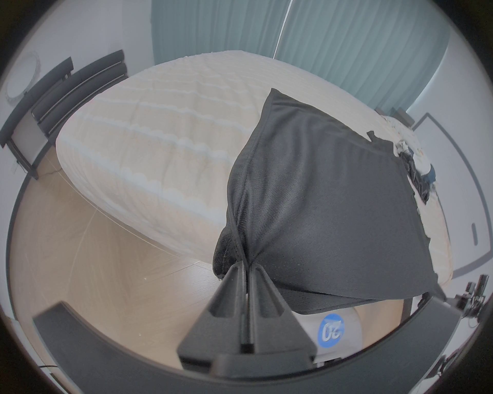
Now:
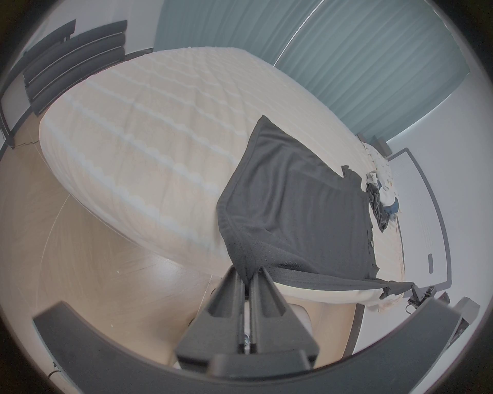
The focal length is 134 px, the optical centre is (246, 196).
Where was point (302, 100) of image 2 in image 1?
[309, 80]
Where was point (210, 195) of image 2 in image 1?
[218, 162]
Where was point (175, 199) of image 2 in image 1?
[179, 170]
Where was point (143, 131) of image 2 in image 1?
[148, 120]
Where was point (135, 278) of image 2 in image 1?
[163, 284]
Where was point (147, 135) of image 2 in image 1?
[151, 122]
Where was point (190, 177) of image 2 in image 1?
[195, 147]
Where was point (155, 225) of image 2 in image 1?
[158, 202]
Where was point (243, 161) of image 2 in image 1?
[254, 128]
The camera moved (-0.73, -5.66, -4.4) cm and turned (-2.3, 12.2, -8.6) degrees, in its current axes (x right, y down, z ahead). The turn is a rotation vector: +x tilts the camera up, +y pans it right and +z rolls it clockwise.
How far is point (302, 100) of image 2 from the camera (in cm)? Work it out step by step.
In image 1: (309, 80)
Lens distortion: too large to triangulate
Depth ≈ 65.3 cm
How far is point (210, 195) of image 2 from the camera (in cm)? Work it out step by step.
In image 1: (218, 162)
Lens distortion: small
Corrected for the turn = (218, 162) rotated by (2.3, -12.2, 8.6) degrees = (192, 147)
Parallax in y = 147 - 195 = -48 px
Pixels from centre = 147 - 196 = -49 px
Depth = (focal length × move down - pixels from centre × move ahead) / parallax = (134 × (-5.66) - (-49) × (-4.4)) / (-48) = (-758.44 - 215.6) / (-48) = -974.04 / (-48) = 20.3 cm
